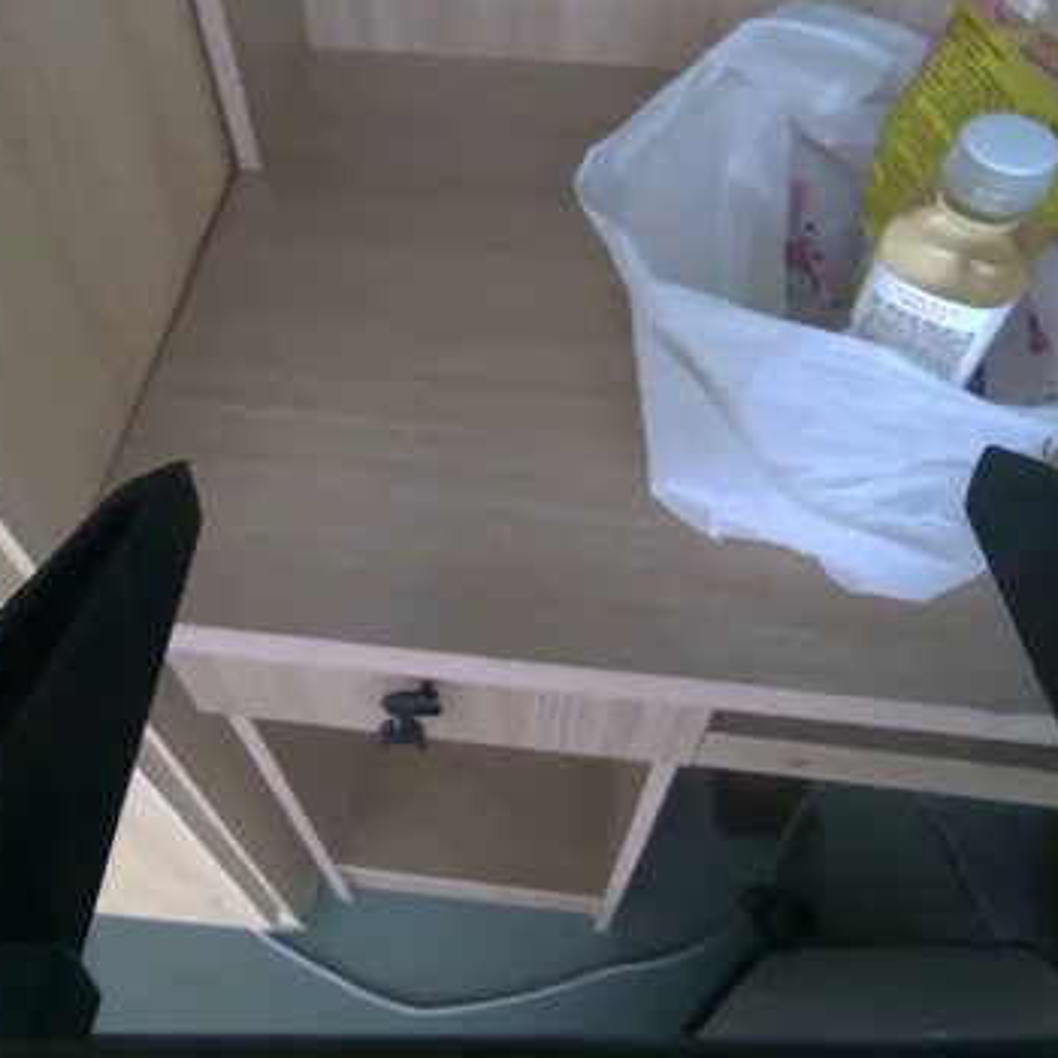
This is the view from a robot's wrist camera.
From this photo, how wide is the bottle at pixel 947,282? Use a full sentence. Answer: The real-world width of the bottle at pixel 947,282 is close to 54 mm.
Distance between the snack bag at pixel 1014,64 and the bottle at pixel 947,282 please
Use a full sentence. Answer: The distance of the snack bag at pixel 1014,64 from the bottle at pixel 947,282 is about 138 mm.
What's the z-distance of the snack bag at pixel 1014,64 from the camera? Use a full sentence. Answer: Along the camera's viewing axis, the snack bag at pixel 1014,64 is 464 mm out.
